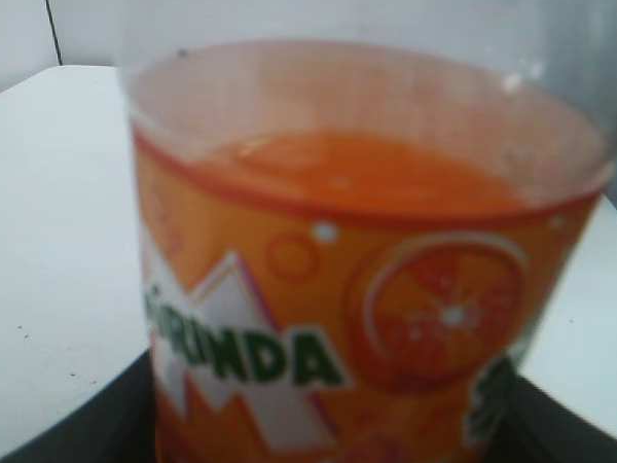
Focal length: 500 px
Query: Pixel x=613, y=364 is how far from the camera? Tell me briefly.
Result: Relative to the camera, pixel x=613, y=364 sits at a depth of 9.9 inches.
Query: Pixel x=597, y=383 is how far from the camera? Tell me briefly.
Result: Relative to the camera, pixel x=597, y=383 sits at a depth of 9.5 inches.
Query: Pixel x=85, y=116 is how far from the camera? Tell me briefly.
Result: Relative to the camera, pixel x=85, y=116 sits at a depth of 19.1 inches.
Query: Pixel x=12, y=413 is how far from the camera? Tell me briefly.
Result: Relative to the camera, pixel x=12, y=413 sits at a depth of 8.4 inches.
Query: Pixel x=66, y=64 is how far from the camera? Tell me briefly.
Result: Relative to the camera, pixel x=66, y=64 sits at a depth of 25.2 inches.
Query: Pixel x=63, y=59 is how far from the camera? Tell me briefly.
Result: Relative to the camera, pixel x=63, y=59 sits at a depth of 25.2 inches.
